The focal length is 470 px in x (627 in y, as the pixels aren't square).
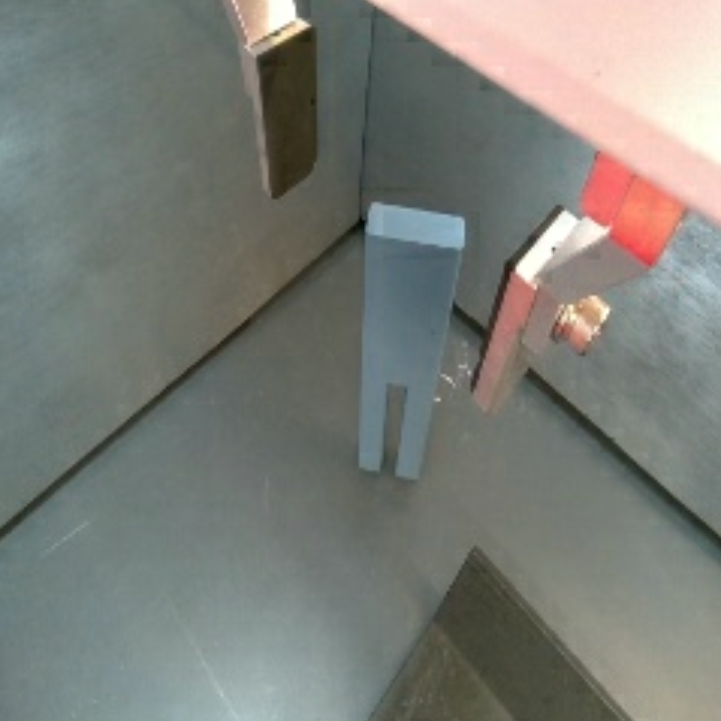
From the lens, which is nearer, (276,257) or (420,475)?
(420,475)

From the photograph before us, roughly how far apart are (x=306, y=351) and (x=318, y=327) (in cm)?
1.9

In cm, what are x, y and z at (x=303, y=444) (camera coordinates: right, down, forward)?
(-3.8, 4.2, 31.6)

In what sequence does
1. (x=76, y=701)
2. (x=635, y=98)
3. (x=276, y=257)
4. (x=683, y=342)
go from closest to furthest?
(x=635, y=98) < (x=76, y=701) < (x=683, y=342) < (x=276, y=257)

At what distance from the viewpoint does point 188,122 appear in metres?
0.326

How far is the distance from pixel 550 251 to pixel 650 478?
0.816ft

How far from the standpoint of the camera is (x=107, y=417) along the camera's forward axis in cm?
30.6

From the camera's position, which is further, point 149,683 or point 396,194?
point 396,194

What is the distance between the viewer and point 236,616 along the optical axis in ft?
0.869

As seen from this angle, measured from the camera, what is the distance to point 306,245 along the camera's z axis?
1.259 ft

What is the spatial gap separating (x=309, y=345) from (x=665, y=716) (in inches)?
10.58

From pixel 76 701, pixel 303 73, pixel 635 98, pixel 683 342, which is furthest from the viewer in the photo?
pixel 683 342

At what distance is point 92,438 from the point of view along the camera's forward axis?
0.301m

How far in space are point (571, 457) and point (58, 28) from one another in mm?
385

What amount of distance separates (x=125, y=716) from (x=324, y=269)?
0.865 ft

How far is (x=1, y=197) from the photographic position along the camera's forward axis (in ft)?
0.889

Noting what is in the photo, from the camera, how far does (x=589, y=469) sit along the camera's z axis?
0.312 metres

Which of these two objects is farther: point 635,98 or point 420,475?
point 420,475

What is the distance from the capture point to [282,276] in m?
0.375

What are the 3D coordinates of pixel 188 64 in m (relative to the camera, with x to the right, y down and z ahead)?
(-0.120, -0.155, 0.325)

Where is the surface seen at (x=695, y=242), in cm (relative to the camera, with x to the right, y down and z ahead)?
(20.6, -5.4, 29.2)

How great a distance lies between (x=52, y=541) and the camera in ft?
0.921

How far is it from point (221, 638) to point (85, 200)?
21.8 cm
